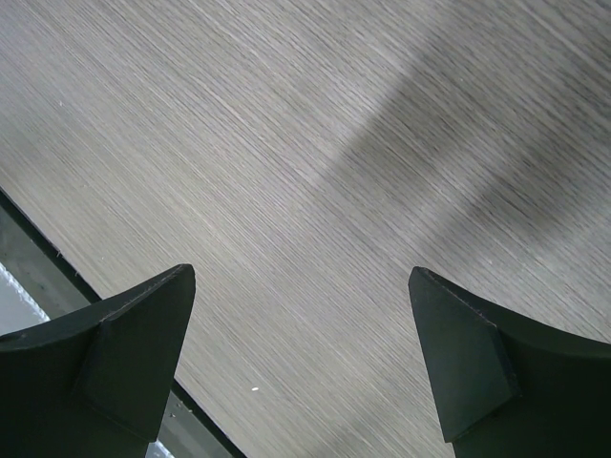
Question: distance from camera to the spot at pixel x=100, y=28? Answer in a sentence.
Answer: The spot at pixel x=100, y=28 has a depth from the camera of 24.7 centimetres.

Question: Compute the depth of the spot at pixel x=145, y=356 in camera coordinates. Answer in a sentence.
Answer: The spot at pixel x=145, y=356 has a depth from the camera of 10.6 centimetres.

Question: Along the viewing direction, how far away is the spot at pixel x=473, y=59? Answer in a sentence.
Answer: From where the picture was taken, the spot at pixel x=473, y=59 is about 15.2 centimetres away.

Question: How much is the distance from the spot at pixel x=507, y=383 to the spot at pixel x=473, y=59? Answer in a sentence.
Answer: The spot at pixel x=507, y=383 and the spot at pixel x=473, y=59 sit about 12.8 centimetres from each other.

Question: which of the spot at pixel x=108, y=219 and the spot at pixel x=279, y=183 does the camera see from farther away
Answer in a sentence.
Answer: As for the spot at pixel x=108, y=219 and the spot at pixel x=279, y=183, the farther away is the spot at pixel x=108, y=219.

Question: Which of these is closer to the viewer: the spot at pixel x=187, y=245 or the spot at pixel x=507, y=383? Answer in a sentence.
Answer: Of the spot at pixel x=187, y=245 and the spot at pixel x=507, y=383, the one in front from the camera's view is the spot at pixel x=507, y=383.

